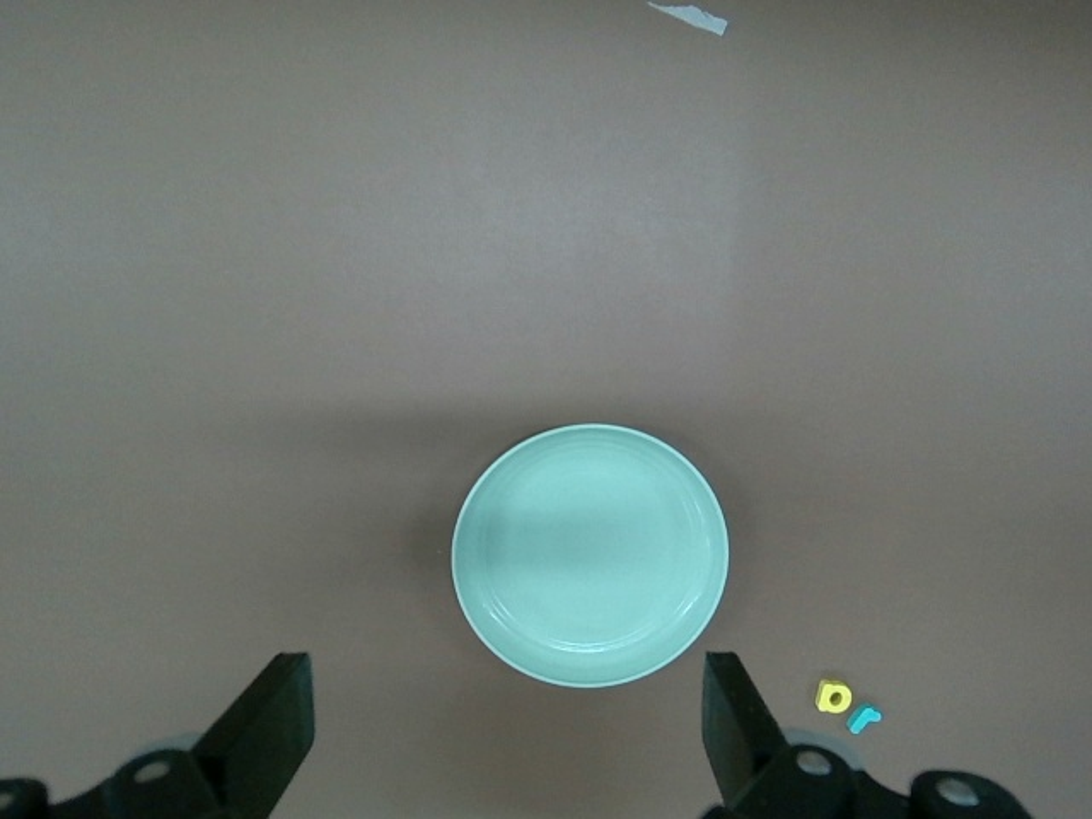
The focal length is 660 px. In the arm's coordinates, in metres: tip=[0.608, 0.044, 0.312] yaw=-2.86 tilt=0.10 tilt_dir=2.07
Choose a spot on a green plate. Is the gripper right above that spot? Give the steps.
Green plate: pixel (591, 557)
Spot straight below the gripper: (527, 420)
Gap right in the picture ~ 0.045 m
Gap up in the picture ~ -0.105 m
Picture right, in the arm's axes = (cos(yaw), sin(yaw)) = (cos(-2.86), sin(-2.86)) = (-0.961, -0.278)
Picture up, in the arm's axes = (-sin(yaw), cos(yaw)) = (0.278, -0.961)
Move = gap right * picture right + gap up * picture up = 0.045 * (-0.961, -0.278) + (-0.105) * (0.278, -0.961) = (-0.072, 0.088) m
Target = tip + move = (0.608, 0.044) + (-0.072, 0.088) = (0.536, 0.132) m
Length of the move = sqrt((-0.072)**2 + 0.088**2) = 0.114 m
Lined up (within 0.02 m)? 0.114 >= 0.02, so no
